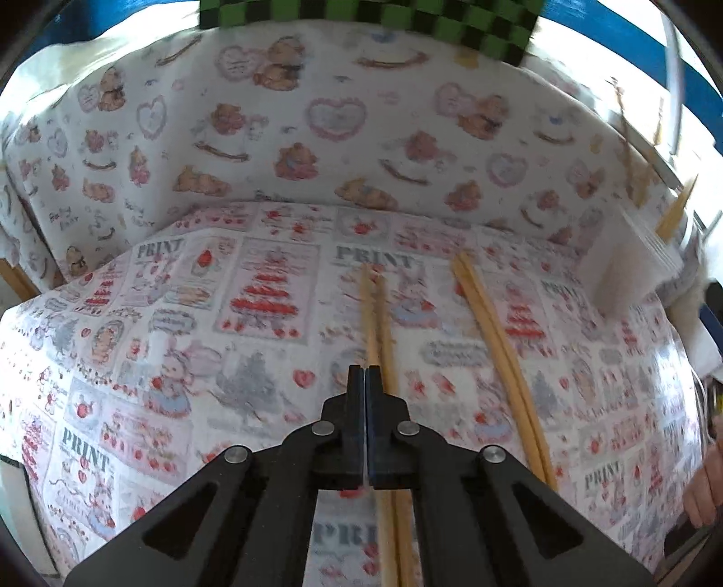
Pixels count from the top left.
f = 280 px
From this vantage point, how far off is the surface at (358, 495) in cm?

10.5 centimetres

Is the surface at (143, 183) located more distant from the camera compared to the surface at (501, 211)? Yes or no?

no

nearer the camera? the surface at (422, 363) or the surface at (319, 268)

the surface at (422, 363)

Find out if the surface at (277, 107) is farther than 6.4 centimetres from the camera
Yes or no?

yes

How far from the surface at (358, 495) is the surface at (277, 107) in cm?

21.6 centimetres

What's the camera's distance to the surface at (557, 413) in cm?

13.9 centimetres

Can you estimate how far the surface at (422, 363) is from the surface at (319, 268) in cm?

8.6 centimetres

